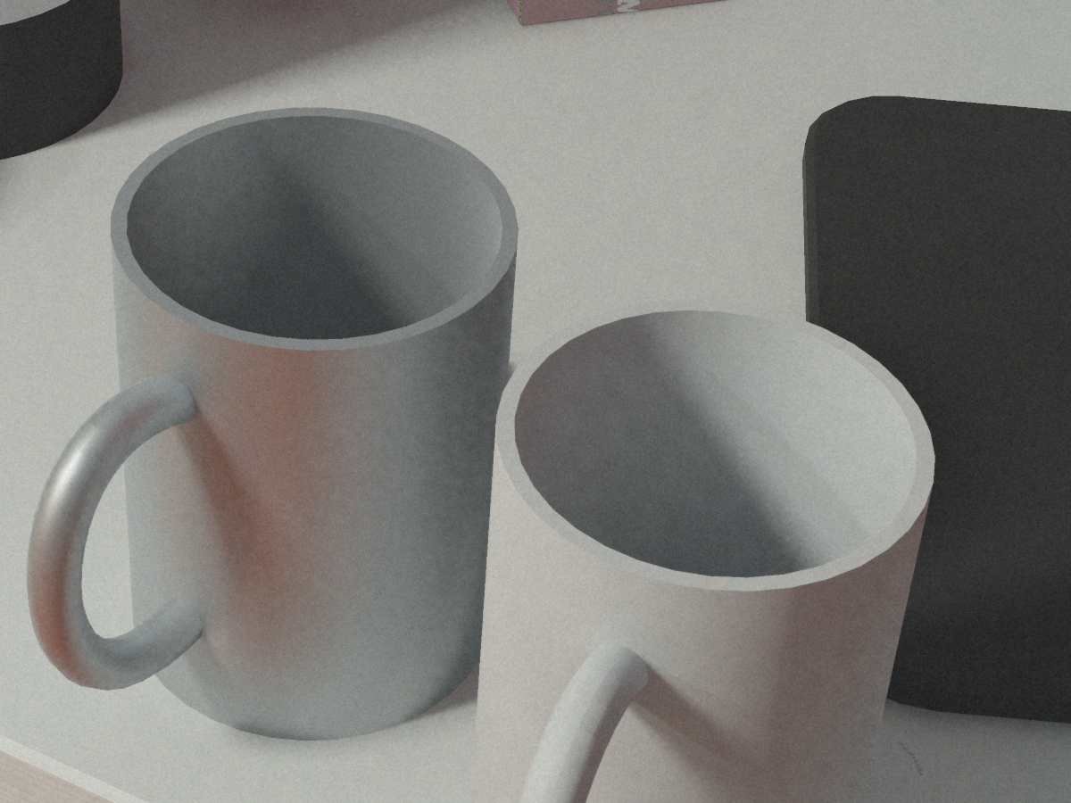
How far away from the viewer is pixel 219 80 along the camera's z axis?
0.693 metres

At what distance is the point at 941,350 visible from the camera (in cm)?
60.7

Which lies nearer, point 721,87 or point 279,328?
point 279,328

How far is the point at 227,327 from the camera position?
1.484 ft

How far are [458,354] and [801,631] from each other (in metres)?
0.094

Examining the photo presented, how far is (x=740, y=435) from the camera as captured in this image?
465mm

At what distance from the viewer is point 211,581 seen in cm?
49.2

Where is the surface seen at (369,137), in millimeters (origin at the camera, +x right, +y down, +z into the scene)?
(-33, -52, 506)

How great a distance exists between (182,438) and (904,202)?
247 mm

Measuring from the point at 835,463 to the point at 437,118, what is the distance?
0.259 m

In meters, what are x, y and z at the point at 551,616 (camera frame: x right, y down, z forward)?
(0.003, 0.035, 0.414)

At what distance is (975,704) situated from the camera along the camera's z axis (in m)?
0.527

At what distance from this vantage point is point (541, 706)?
0.428m

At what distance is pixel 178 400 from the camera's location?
461mm

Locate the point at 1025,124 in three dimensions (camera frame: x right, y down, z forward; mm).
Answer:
(131, -74, 683)

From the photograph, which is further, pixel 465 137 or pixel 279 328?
pixel 465 137

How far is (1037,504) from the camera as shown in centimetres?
56.7

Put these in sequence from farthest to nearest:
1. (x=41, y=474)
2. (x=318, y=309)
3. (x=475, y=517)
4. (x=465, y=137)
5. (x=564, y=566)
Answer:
(x=465, y=137)
(x=41, y=474)
(x=318, y=309)
(x=475, y=517)
(x=564, y=566)

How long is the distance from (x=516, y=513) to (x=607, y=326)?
4.7 cm

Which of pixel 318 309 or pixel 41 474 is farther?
pixel 41 474

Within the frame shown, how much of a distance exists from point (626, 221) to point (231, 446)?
212mm

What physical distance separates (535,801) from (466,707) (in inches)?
5.22

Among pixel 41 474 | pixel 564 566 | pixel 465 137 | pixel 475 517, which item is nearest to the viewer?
pixel 564 566
